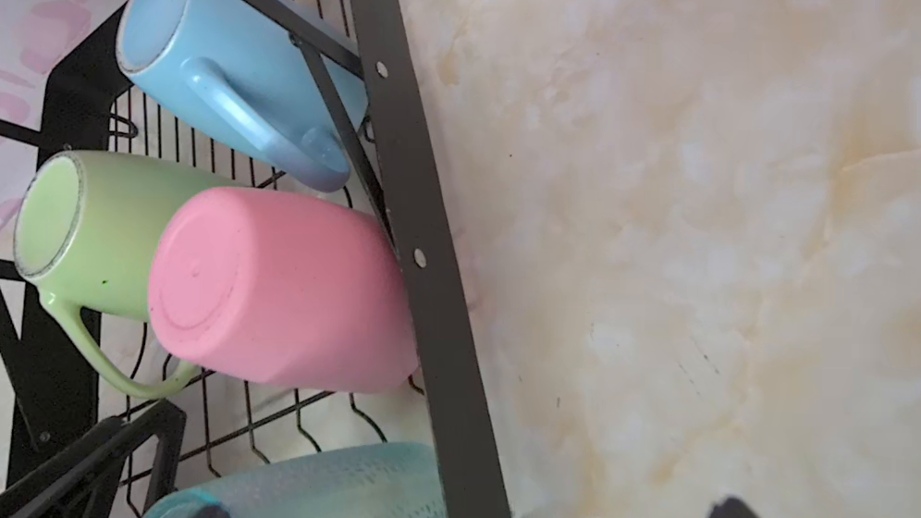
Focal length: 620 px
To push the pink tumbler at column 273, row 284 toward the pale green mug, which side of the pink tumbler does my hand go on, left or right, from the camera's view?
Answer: right
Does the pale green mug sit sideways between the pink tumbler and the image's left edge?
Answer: yes
